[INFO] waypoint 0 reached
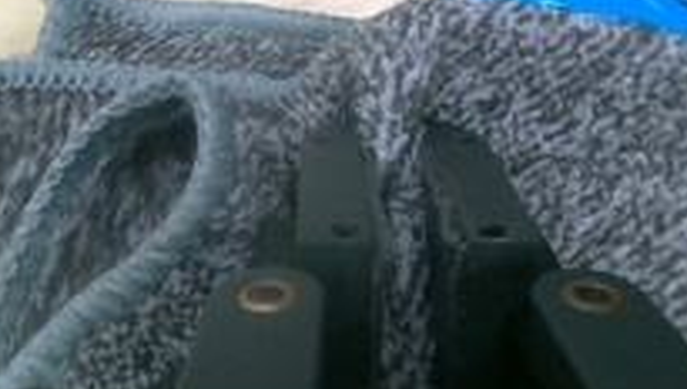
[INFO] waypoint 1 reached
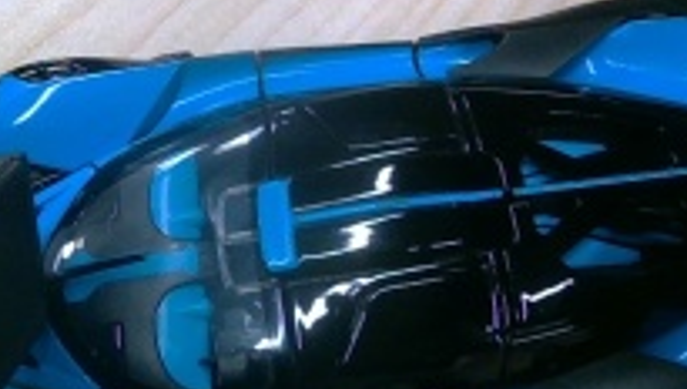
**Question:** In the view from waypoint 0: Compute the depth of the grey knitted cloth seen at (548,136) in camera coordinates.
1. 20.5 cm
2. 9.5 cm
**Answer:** 2

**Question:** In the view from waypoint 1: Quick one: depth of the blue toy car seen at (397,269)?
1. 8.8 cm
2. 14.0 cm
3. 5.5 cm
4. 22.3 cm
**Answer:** 1

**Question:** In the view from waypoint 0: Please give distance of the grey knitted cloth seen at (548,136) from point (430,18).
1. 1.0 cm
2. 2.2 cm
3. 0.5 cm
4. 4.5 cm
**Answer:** 2

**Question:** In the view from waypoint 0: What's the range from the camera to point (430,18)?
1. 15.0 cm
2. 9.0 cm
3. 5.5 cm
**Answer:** 2

